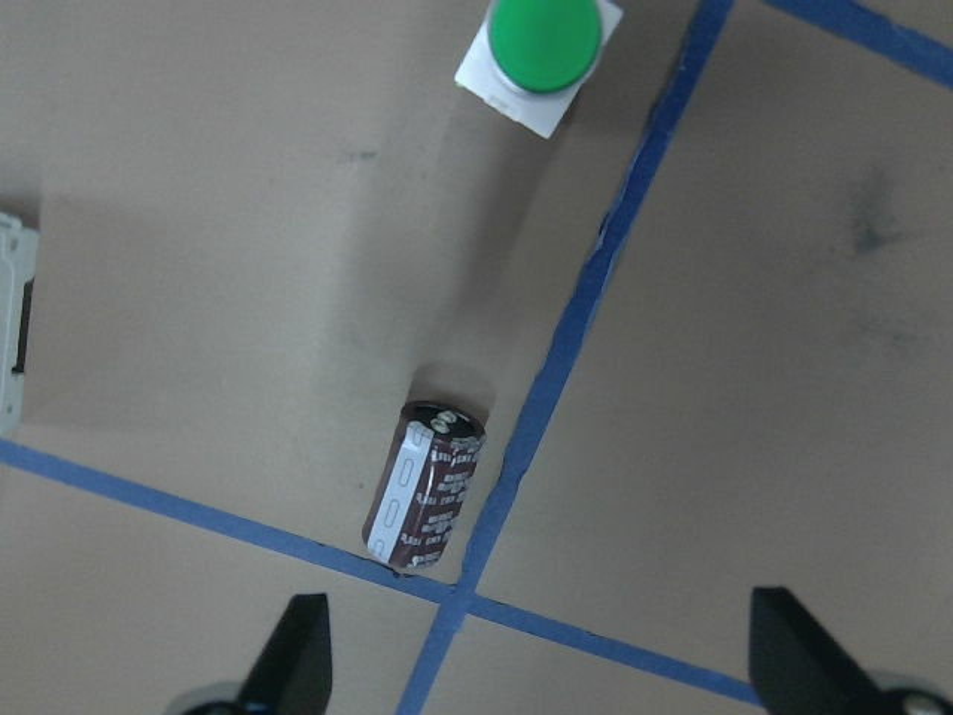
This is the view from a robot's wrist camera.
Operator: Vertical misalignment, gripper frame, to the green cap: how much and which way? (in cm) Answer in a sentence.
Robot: Shift 13 centimeters up to line up.
